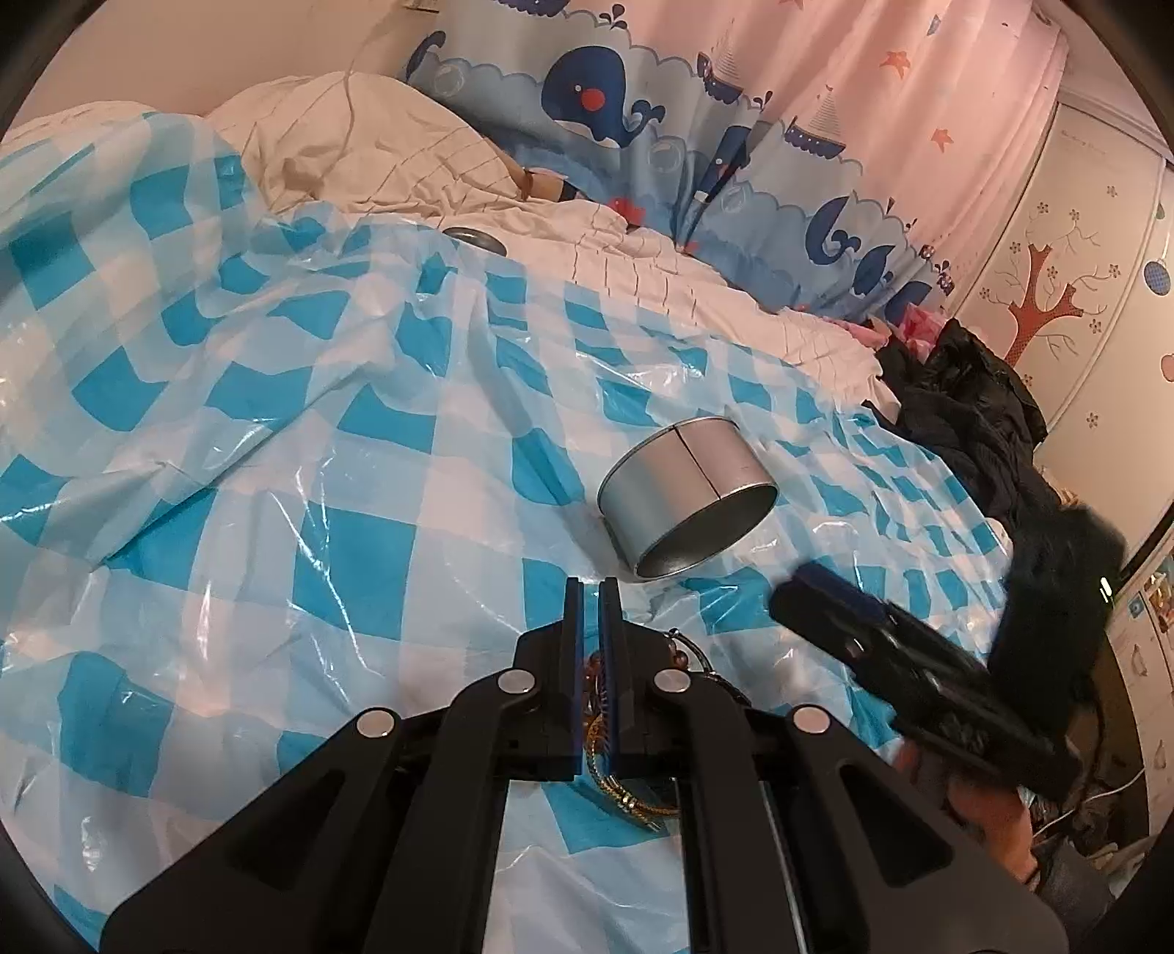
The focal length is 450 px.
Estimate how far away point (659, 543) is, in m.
0.23
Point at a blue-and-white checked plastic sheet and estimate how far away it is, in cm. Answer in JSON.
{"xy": [331, 456], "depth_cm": 20.3}
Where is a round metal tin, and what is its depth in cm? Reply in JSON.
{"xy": [687, 507], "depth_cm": 21.8}
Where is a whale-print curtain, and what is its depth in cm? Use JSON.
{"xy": [602, 96], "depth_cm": 71.9}
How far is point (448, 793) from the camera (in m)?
0.05
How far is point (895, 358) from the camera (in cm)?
99.3
